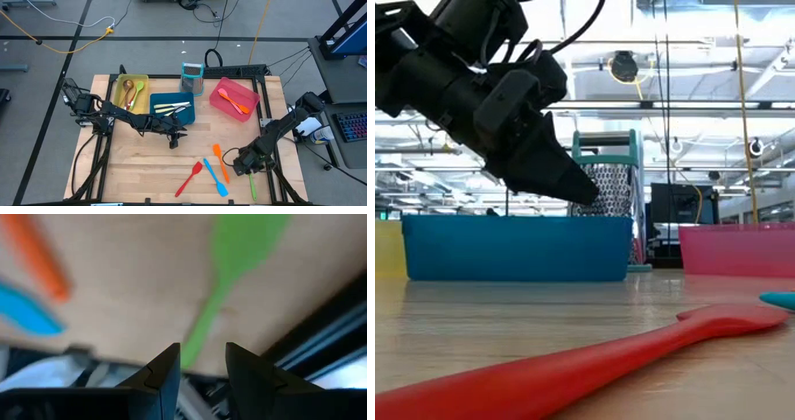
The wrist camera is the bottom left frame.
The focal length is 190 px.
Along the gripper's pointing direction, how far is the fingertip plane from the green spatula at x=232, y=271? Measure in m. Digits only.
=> 0.039
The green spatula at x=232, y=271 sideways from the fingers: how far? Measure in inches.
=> 0.9 to the right
